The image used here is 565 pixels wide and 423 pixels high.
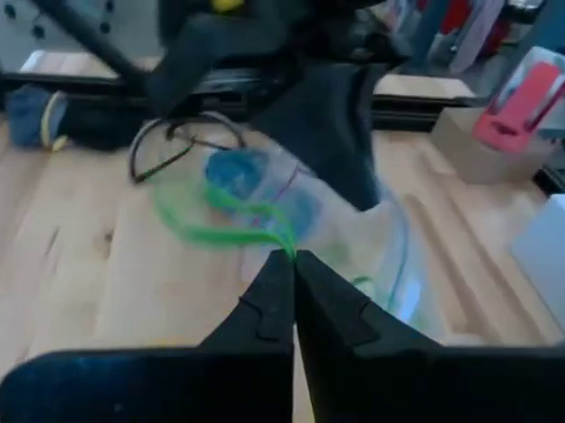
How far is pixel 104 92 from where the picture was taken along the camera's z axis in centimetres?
50.3

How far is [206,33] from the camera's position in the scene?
0.435ft

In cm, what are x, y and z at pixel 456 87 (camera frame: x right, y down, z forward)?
(31.4, -22.6, 71.1)

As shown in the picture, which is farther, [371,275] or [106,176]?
[106,176]

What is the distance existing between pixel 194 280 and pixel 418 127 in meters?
0.418

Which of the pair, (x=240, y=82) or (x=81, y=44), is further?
(x=81, y=44)

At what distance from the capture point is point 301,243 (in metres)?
0.395

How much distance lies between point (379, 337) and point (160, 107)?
0.441 feet

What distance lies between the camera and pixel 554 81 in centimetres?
45.1

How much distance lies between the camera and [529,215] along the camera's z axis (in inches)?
19.21

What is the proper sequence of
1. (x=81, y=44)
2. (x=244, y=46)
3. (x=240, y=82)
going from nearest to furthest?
(x=244, y=46) < (x=240, y=82) < (x=81, y=44)

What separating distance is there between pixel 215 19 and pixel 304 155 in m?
0.092

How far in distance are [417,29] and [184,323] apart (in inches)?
65.05

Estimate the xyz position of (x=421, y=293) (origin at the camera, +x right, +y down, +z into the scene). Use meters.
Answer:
(0.133, 0.078, 0.376)

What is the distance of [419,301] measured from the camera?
1.208 ft

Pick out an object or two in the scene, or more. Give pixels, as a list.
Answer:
- green rubber band (219, 223)

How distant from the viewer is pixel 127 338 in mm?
295

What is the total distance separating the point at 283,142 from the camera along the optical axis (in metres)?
0.211
